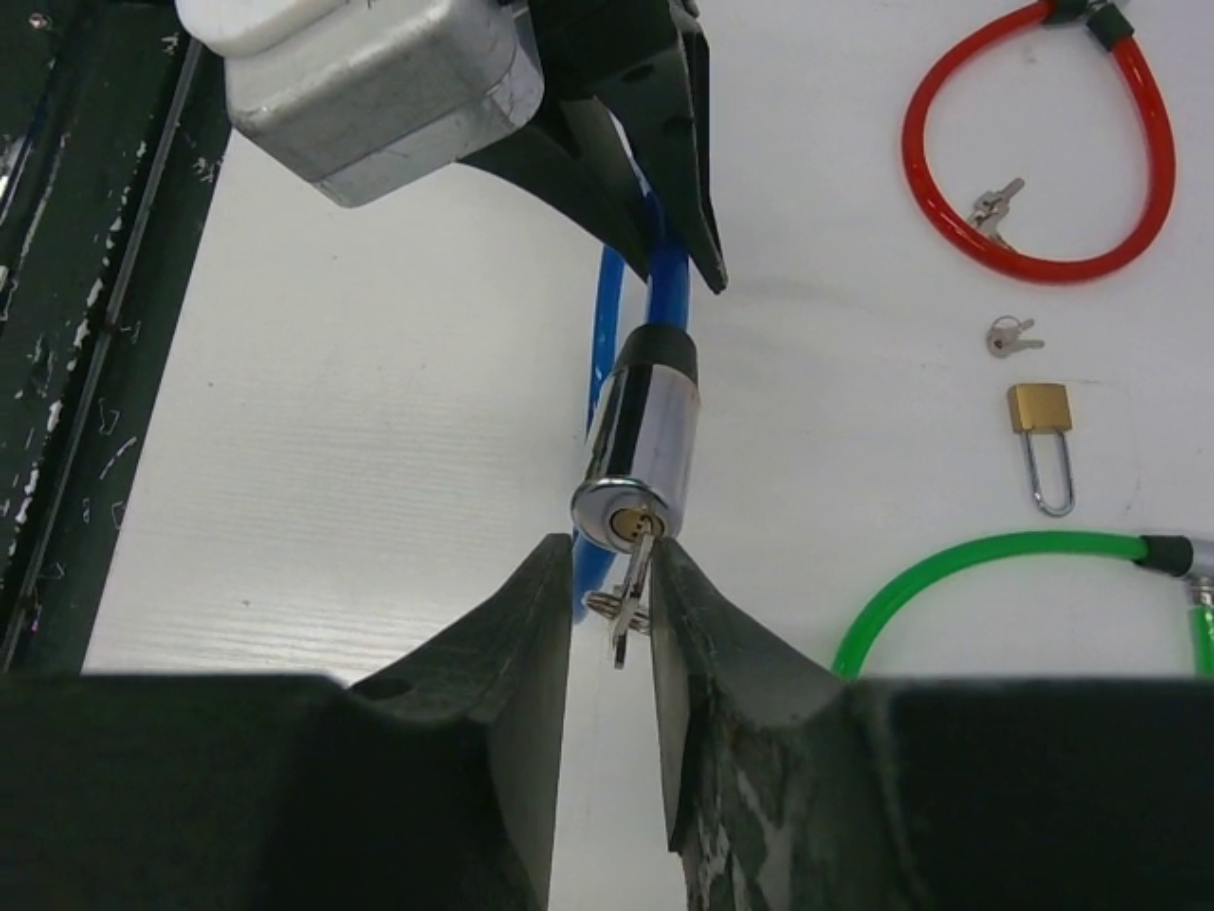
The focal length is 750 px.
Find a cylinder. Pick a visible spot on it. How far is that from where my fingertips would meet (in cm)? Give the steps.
Where the fingertips would meet: at (610, 557), depth ≈ 14.9 cm
Cylinder: at (642, 431), depth ≈ 16.4 cm
Ahead = object depth − fingertip depth = 16.4 − 14.9 = 1.5 cm
Right of the fingertips ≈ 0.7 cm
Down from the fingertips ≈ -2.6 cm
Total distance = √(ahead² + right² + down²) = √(1.5² + 0.7² + (-2.6)²) = 3.1 cm
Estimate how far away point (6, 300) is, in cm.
38.7
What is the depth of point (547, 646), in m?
0.09
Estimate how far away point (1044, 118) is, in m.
0.47
